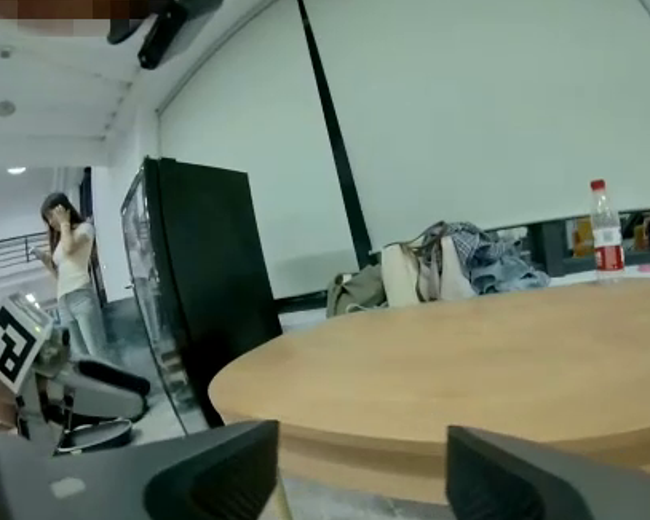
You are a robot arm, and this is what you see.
- Depth reading at the thin leg at (281,506)? Reply in plain English.
- Looking through the camera, the thin leg at (281,506) is about 33.9cm away.
- The spot at pixel (433,238) — depth? Reply in plain English.
- From the viewpoint of this photo, the spot at pixel (433,238) is 76.1cm away.
- Depth reading at the spot at pixel (491,219)? Reply in plain English.
- The range from the camera to the spot at pixel (491,219) is 83.6cm.
- the spot at pixel (211,236) further than 98cm from cam
- no
- Where along the depth axis is the spot at pixel (406,482), counting from the camera? Reply in plain English.
- From where the picture was taken, the spot at pixel (406,482) is about 17.6cm away.
- What's the camera depth reading for the spot at pixel (170,114)? Reply in plain English.
- The spot at pixel (170,114) sits 202.9cm from the camera.
- Report the point-to-point distance between the thin leg at (281,506) and the spot at pixel (580,338). Reply in plain English.
- A straight line from the thin leg at (281,506) to the spot at pixel (580,338) would be 60.5cm long.
- Would you say the spot at pixel (580,338) lies more than 50cm from where the camera is?
- no
